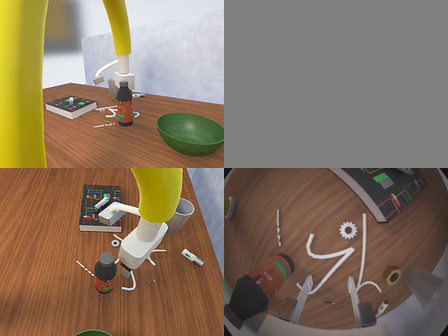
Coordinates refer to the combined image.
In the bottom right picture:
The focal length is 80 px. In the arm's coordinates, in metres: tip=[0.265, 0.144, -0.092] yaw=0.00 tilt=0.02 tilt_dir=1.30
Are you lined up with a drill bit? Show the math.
Drill bit: at (278, 226)
Going straight down, the gripper lands at: (330, 278)
Gap right in the picture ≈ -0.099 m
Gap up in the picture ≈ 0.106 m
Picture right, in the arm's axes = (cos(yaw), sin(yaw)) = (cos(0.00), sin(0.00)) = (1.000, 0.000)
Picture up, in the arm's axes = (-sin(yaw), cos(yaw)) = (0.000, 1.000)
Move = gap right · picture right + gap up · picture up = -0.099 · (1.000, 0.000) + 0.106 · (0.000, 1.000) = (-0.099, 0.106) m
New position = tip + move = (0.265, 0.144) + (-0.099, 0.106) = (0.166, 0.250) m
Length of the move = √((-0.099)² + 0.106²) = 0.145 m
Lined up (within 0.02 m)? 0.145 ≥ 0.02, so no
